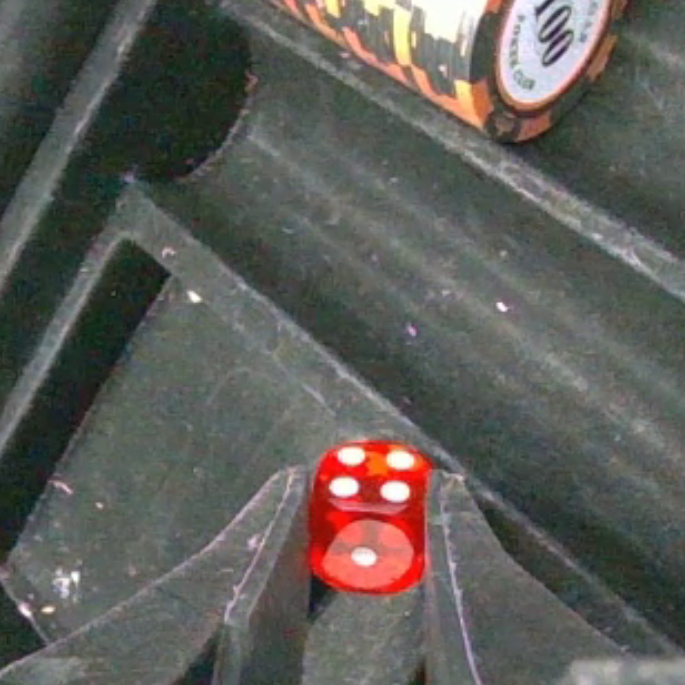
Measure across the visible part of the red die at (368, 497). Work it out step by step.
Real size ≈ 2.3 cm
Opposite edges: (362, 590), (372, 441)
Apparent size = sqrt((372 - 362)^2 + (590 - 441)^2) = 149 px
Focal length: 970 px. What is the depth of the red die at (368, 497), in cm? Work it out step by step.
Depth = focal length * real size / apparent size = 970 * 2.3 / 149 = 15.0 cm
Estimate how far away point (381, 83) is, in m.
0.167
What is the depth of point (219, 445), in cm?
20.2
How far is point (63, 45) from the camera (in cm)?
18.0
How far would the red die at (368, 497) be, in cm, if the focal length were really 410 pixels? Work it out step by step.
Depth = focal length * real size / apparent size = 410 * 2.3 / 149 = 6.3 cm
